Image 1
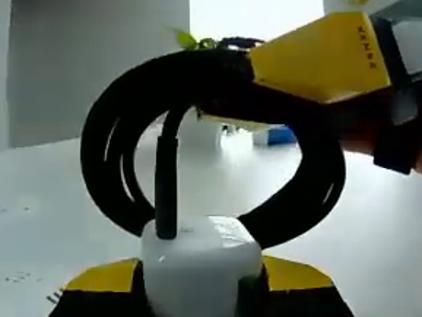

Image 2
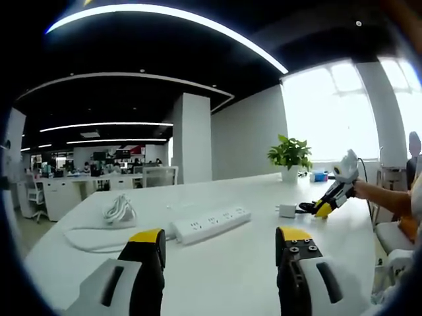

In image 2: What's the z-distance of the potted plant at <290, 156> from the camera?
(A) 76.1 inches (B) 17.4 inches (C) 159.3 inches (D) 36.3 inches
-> D
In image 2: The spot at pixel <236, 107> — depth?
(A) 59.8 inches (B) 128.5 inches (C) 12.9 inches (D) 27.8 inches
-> B
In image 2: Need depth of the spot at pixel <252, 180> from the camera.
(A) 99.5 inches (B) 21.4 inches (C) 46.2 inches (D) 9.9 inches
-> C
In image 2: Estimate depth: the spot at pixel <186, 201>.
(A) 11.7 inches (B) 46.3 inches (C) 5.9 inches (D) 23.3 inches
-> D
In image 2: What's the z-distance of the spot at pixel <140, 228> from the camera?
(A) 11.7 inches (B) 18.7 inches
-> A
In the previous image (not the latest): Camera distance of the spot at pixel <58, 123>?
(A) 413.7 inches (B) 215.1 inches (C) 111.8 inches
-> C
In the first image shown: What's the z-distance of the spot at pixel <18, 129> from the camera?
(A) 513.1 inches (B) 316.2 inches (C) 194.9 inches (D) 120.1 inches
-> D
